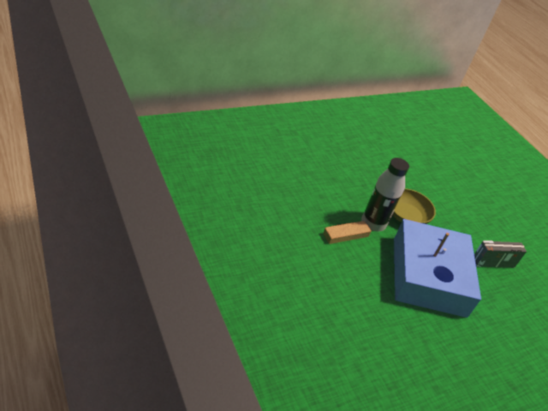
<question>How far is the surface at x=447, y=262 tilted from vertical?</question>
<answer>About 89°.</answer>
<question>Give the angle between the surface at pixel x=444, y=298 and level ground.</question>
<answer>About 90°.</answer>
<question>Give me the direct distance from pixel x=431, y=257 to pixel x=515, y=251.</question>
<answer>About 15.6 cm.</answer>
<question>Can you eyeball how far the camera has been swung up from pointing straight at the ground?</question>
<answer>About 47°.</answer>
